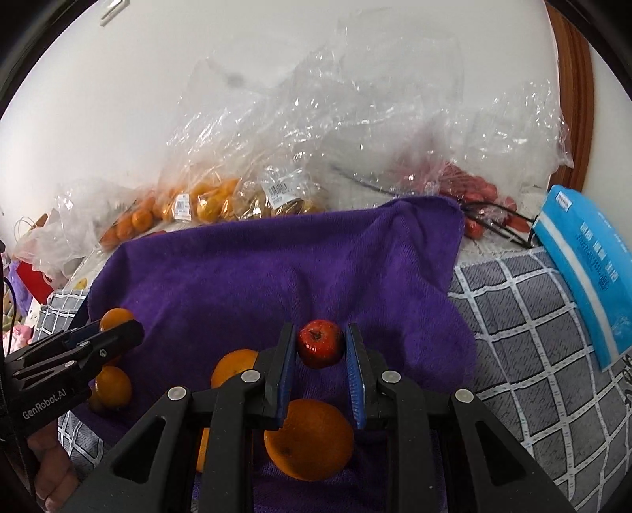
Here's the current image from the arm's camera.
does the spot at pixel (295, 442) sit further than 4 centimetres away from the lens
Yes.
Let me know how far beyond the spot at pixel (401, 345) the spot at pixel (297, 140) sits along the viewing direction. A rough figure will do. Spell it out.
Ten centimetres.
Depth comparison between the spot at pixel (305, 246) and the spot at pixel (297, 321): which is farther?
The spot at pixel (305, 246).
